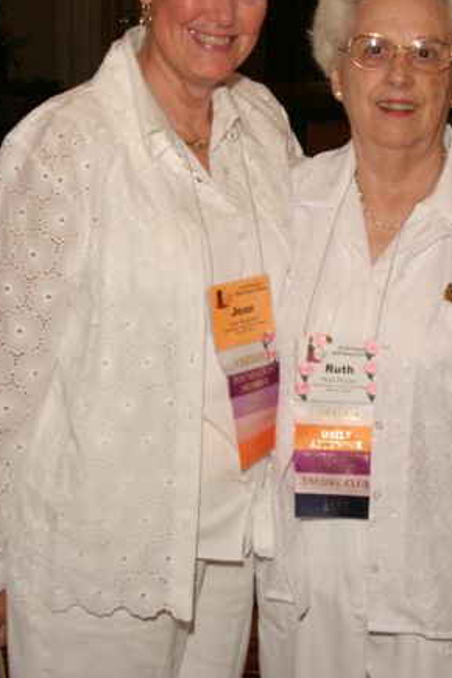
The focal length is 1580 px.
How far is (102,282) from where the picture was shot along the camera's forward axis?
7.20 ft

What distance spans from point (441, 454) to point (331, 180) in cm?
47

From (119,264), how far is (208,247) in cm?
16

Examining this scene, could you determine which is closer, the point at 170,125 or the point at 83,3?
the point at 170,125

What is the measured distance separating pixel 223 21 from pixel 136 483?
0.69 m

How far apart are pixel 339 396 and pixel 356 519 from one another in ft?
0.60

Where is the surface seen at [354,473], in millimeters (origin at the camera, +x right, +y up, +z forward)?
(181, -189, 2237)

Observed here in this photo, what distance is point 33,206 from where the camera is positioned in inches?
86.0

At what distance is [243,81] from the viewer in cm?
272

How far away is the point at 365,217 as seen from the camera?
2349 millimetres

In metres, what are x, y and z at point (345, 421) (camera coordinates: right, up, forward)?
(0.17, -0.12, 2.23)

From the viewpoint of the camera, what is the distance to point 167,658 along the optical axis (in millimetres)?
2339

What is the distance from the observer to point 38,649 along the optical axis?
229cm

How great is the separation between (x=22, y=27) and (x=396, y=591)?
13022mm

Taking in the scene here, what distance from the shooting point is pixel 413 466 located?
2.21 metres

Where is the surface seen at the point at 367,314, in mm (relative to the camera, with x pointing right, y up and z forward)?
(201, 35, 2250)

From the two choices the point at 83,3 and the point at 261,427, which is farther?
the point at 83,3

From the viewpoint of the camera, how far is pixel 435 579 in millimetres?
2241

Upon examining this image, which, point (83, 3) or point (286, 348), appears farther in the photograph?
point (83, 3)

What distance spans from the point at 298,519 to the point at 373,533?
12 centimetres

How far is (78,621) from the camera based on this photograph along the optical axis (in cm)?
229
